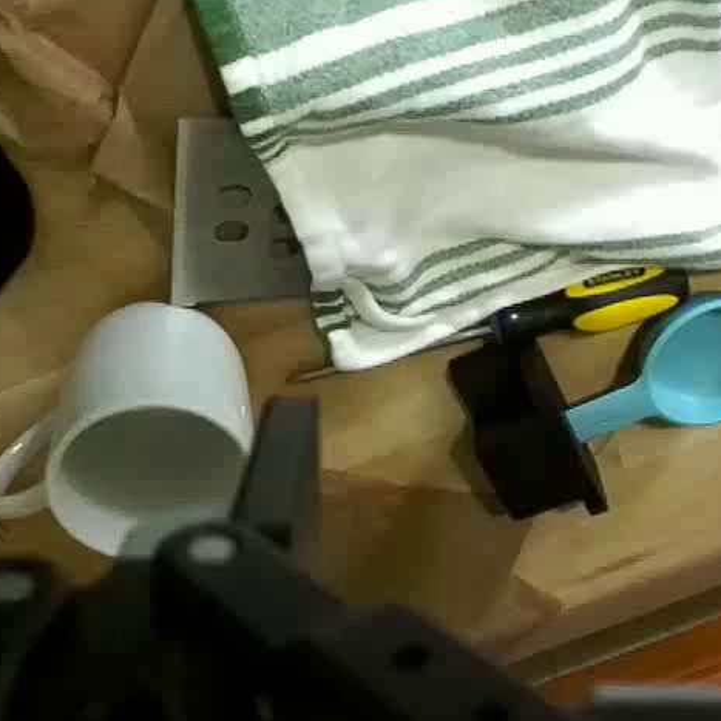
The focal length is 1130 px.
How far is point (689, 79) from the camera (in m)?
0.496
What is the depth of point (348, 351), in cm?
53.1
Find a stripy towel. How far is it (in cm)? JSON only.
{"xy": [647, 13], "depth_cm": 47.6}
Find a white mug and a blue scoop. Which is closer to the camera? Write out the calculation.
White mug: pixel (125, 471), depth ≈ 47.8 cm
Blue scoop: pixel (709, 363), depth ≈ 57.0 cm
Compare the depths: 47.8 < 57.0
Closer to the camera: white mug
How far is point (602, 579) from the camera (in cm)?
66.0
